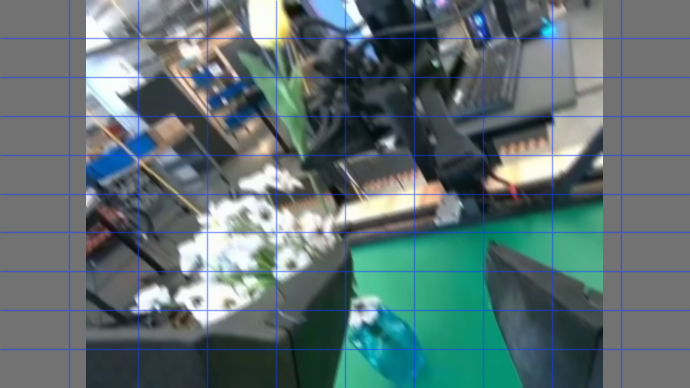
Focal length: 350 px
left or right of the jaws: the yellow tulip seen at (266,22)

Left.

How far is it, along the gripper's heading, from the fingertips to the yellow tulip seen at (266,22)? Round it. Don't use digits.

Twenty-seven centimetres.

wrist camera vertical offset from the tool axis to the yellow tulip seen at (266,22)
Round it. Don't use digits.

Up by ten centimetres.

